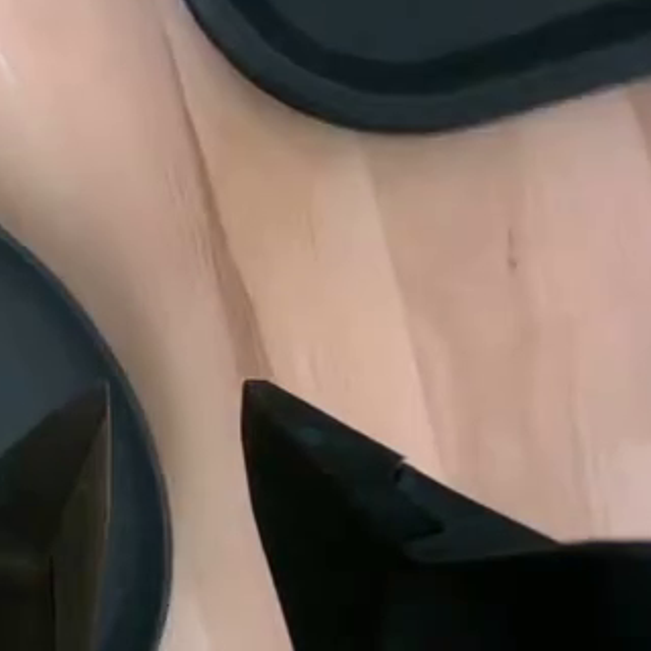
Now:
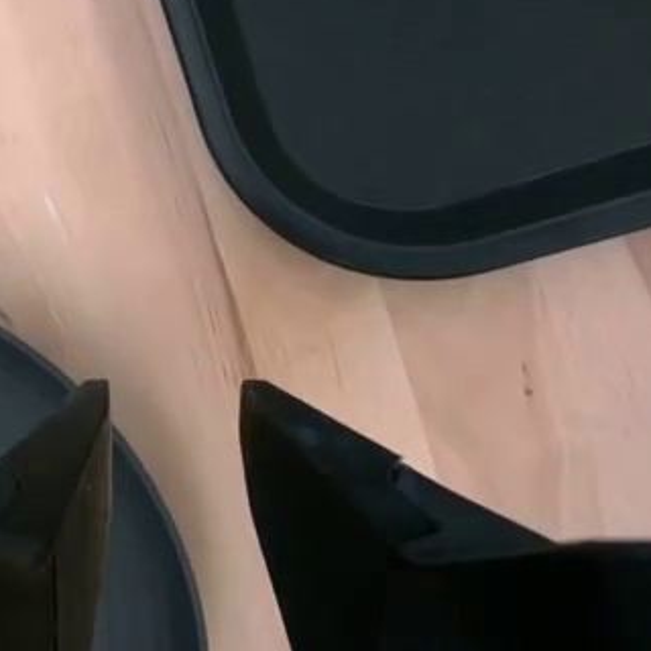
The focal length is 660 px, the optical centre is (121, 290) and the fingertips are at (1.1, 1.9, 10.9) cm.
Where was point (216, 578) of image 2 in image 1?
[183, 461]
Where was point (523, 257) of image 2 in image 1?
[516, 108]
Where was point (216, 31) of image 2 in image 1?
out of view
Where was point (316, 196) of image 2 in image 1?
[296, 40]
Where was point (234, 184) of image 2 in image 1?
[207, 26]
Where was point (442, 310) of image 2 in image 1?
[426, 169]
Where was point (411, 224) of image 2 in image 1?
[399, 74]
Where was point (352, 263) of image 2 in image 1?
[333, 116]
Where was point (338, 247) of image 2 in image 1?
[319, 98]
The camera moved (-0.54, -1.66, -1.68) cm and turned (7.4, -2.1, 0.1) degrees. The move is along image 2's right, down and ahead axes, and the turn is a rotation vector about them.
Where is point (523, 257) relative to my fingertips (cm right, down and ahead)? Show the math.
Same point in image 1: (516, 108)
Lens distortion: small
With the camera's turn undone = (516, 108) rotated by (-7.4, 2.1, -0.1) degrees = (538, 193)
Shift in y = 193 - 257 = -64 px
Pixels from centre = 193 - 290 = -97 px
Depth = (focal length × move down - pixels from centre × move ahead) / shift = (660 × (-1.66) - (-97) × (-1.68)) / (-64) = (-1095.6 - 162.96) / (-64) = -1258.56 / (-64) = 19.7 cm
Right of the camera ≈ 12.2 cm
Down from the camera ≈ -1.0 cm
From the fingertips = (right, down, depth) - fingertips = (12.2, -1.0, 19.7) - (1.1, 1.9, 10.9) = (11.1, -2.9, 8.8) cm
Between the fingers? no
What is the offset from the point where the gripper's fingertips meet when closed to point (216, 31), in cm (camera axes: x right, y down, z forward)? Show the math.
Same point in image 1: out of view, so can't triangulate
Depth ≈ 21.0 cm
Right of the camera = (x - centre x) × depth / focal length = (216 - 121) × 21.0 / 660 = 3.0 cm
Down from the camera = (y - centre y) × depth / focal length = (31 - 290) × 21.0 / 660 = -8.2 cm
From the fingertips = (right, down, depth) - fingertips = (3.0, -8.2, 21.0) - (1.1, 1.9, 10.9) = (1.9, -10.1, 10.1) cm
Between the fingers? no
